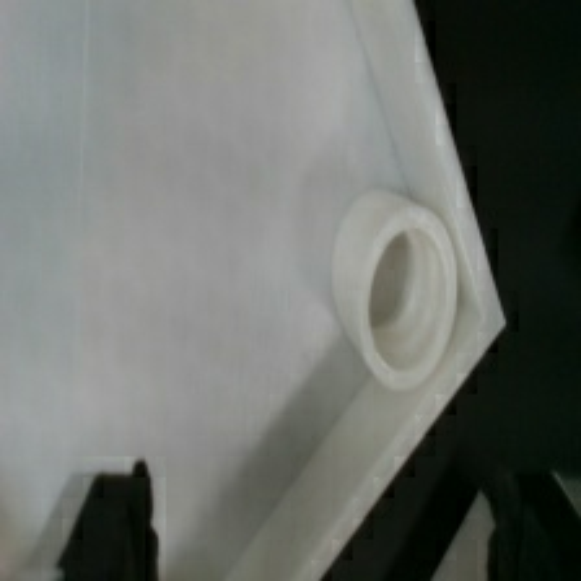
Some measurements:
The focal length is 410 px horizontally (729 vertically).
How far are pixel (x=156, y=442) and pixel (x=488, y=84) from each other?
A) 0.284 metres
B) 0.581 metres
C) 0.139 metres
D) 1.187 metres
C
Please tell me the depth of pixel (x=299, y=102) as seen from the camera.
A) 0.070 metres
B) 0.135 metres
B
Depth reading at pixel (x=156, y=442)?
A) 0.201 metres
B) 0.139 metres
B
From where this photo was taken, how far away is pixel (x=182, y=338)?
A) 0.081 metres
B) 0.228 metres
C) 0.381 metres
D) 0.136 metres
D
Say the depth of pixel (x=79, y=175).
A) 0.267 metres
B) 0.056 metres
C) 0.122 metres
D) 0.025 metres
C
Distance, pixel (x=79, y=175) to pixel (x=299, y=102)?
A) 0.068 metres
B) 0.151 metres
A
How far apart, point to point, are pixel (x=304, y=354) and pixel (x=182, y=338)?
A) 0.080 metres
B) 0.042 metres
B
